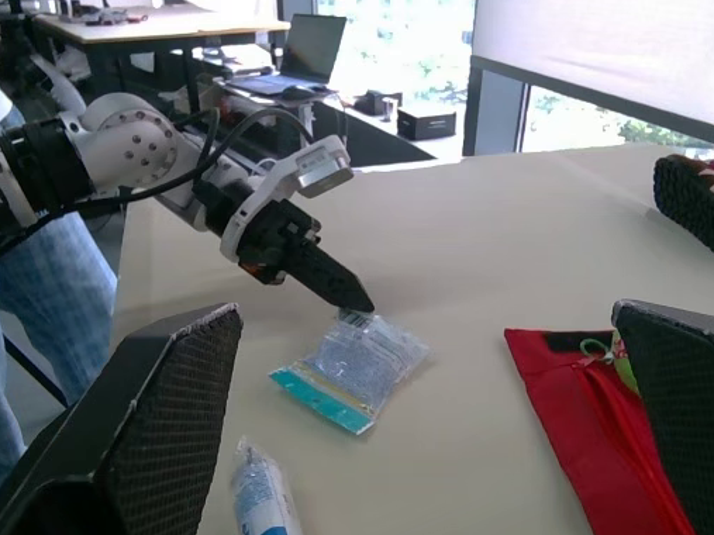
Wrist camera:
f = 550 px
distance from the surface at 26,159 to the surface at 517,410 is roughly 14.5 inches
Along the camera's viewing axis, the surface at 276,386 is 15.1 inches out.
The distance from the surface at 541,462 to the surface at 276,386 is 7.1 inches.
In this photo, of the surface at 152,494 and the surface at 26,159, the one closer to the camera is the surface at 152,494.
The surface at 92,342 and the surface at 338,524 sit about 31.0 inches from each other.
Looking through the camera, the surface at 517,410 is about 14.3 inches away.
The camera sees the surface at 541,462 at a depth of 12.7 inches.
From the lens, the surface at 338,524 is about 11.2 inches away.
